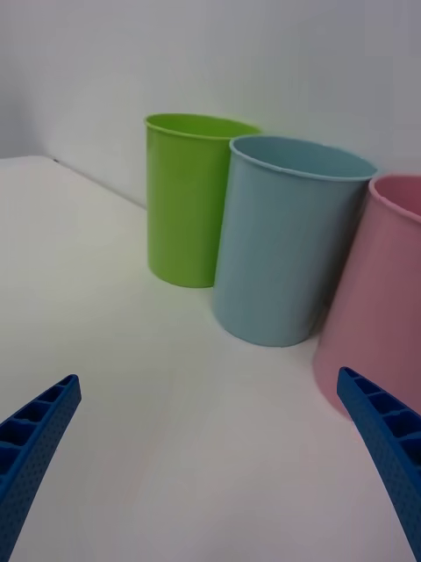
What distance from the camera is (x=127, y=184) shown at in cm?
77.2

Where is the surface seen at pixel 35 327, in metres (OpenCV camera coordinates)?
(-0.211, 0.053, 0.422)

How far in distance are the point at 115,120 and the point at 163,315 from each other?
0.480 metres

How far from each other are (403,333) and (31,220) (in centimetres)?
64.0

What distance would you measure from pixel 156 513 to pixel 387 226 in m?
0.292

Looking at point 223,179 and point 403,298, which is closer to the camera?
point 403,298

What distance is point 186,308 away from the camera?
484mm

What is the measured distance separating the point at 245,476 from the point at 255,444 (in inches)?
1.31

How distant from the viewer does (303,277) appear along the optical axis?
0.376 m

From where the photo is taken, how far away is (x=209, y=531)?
0.261 meters

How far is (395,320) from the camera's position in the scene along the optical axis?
0.290 metres

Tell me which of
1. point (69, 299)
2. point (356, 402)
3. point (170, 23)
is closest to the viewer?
point (356, 402)

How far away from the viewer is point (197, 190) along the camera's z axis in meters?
0.438

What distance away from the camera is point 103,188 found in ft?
2.731

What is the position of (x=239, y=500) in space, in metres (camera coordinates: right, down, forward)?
(0.027, 0.179, 0.282)

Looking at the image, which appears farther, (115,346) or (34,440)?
(115,346)

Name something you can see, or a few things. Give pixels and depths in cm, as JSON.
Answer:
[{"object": "pink bin", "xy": [376, 298], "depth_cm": 29.8}, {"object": "light blue bin", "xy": [285, 246], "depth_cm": 35.6}, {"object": "lime green bin", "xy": [189, 197], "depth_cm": 44.5}]

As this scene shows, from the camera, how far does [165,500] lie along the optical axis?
0.907 ft
